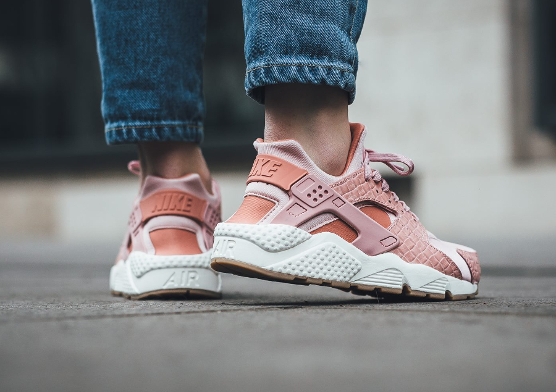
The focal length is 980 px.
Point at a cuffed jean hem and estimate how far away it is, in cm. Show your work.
Pixel: (297, 76)
Endpoints: (245, 79), (354, 76)
Size in the image = √((354 − 245)² + (79 − 76)²) = 109 px
True size ≈ 11.2 cm
Distance = focal length × true size ÷ size in the image = 980 × 11.2 ÷ 109 = 100.7 cm
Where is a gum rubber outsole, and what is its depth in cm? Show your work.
Pixel: (338, 285)
Endpoints: (210, 266), (472, 298)
Size in the image = √((472 − 210)² + (298 − 266)²) = 264 px
True size ≈ 27.0 cm
Distance = focal length × true size ÷ size in the image = 980 × 27.0 ÷ 264 = 100.2 cm
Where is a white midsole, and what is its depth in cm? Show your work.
Pixel: (327, 258)
Endpoints: (215, 236), (475, 287)
Size in the image = √((475 − 215)² + (287 − 236)²) = 265 px
True size ≈ 27.4 cm
Distance = focal length × true size ÷ size in the image = 980 × 27.4 ÷ 265 = 101.3 cm
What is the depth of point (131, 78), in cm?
118.1
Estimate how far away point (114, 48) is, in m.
1.19
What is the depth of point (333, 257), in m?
1.02
